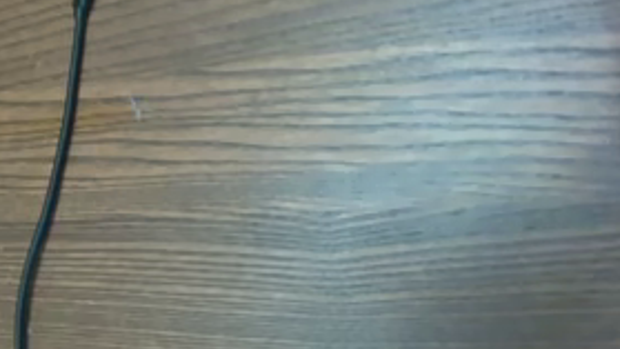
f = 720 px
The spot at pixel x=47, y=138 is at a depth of 37 centimeters.
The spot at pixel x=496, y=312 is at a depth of 33 centimeters.
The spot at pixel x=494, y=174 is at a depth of 33 centimeters.
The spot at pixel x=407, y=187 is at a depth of 33 centimeters.
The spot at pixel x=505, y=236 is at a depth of 33 centimeters.
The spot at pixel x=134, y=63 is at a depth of 36 centimeters.
